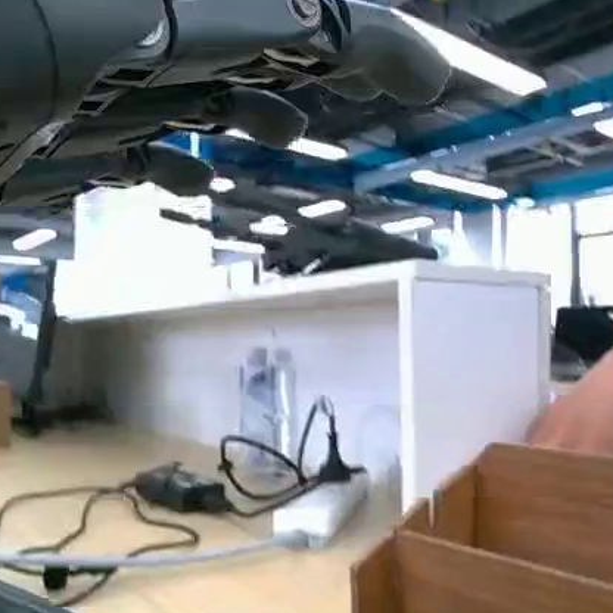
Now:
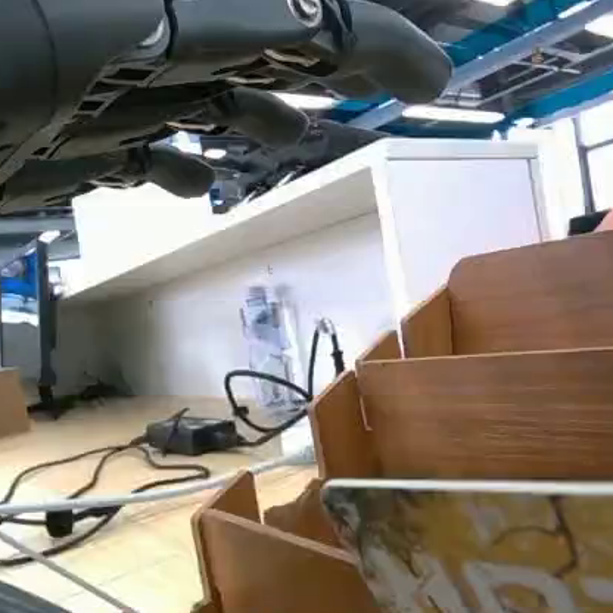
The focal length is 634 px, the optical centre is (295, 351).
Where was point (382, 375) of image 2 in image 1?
[416, 548]
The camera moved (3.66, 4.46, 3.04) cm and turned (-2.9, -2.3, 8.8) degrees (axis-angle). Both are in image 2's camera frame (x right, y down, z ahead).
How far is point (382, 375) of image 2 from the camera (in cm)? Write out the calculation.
Same point in image 1: (416, 548)
Lens distortion: small
Without the rotation = (416, 548) rotated by (2.9, 2.3, -8.8) degrees = (467, 493)
Shift in y = 493 - 375 = 118 px
Pixels from centre = 493 - 351 = 142 px
Depth = (focal length * move down - pixels from centre * move ahead) / shift = (634 * 4.46 - 142 * 3.04) / 118 = (2827.64 - 431.68) / 118 = 2395.96 / 118 = 20.3 cm
